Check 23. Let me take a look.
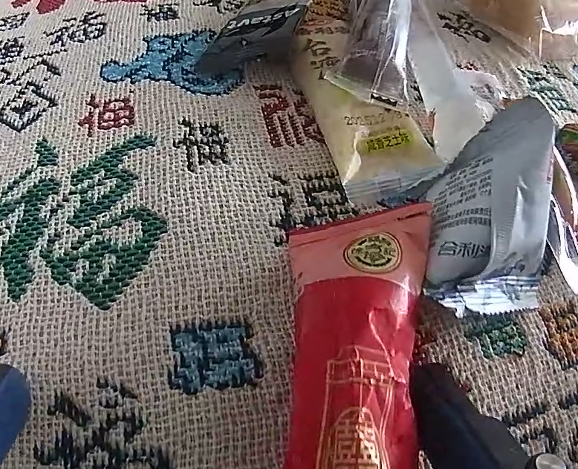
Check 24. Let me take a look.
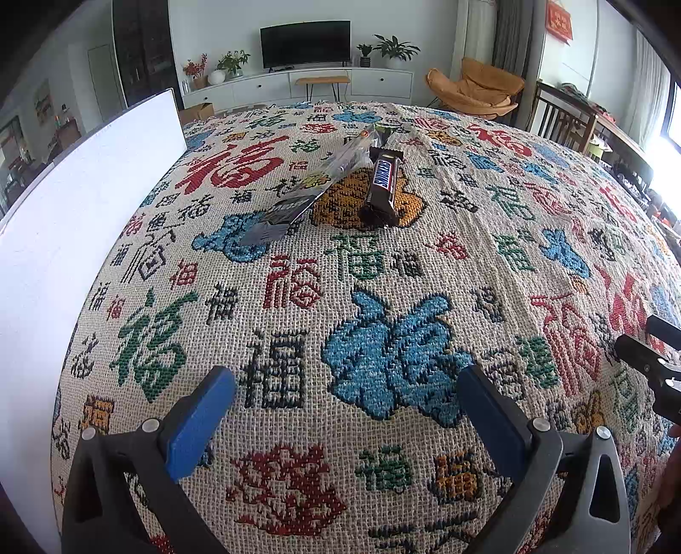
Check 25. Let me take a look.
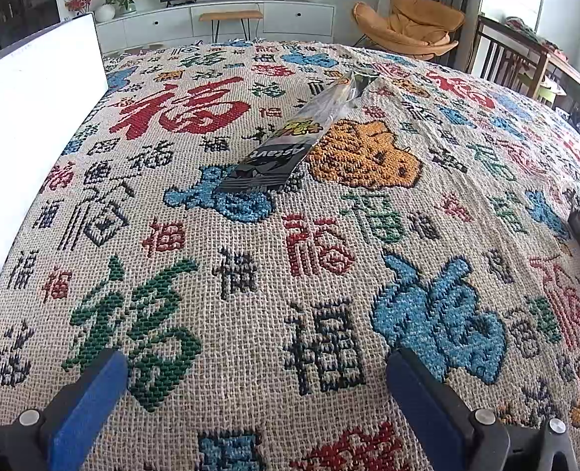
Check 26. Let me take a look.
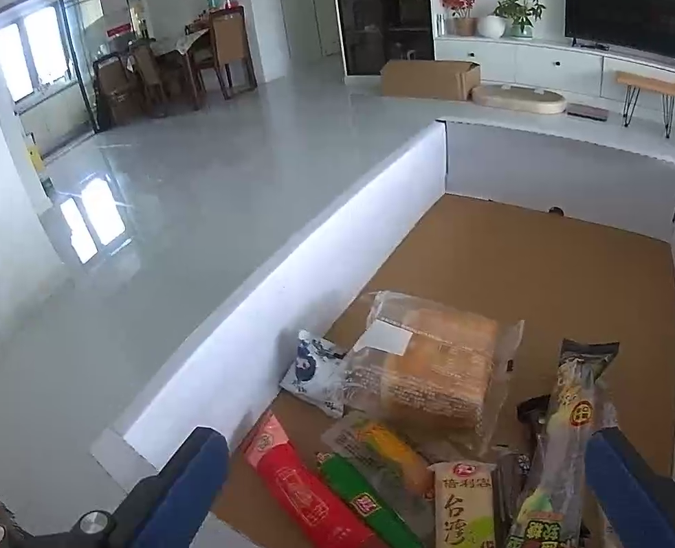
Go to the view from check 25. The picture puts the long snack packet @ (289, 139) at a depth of 0.19 m.
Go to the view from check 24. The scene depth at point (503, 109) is 1.20 m.
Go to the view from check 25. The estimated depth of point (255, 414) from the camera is 0.09 m.
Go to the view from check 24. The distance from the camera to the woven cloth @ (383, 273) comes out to 0.15 m.
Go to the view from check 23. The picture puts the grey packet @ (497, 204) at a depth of 0.12 m.
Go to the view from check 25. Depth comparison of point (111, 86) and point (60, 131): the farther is point (111, 86).
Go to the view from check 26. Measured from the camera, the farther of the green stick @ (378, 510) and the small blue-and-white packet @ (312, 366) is the small blue-and-white packet.
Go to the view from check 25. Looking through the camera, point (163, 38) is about 2.03 m away.
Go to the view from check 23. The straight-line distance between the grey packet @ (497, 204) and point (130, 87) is 0.14 m.
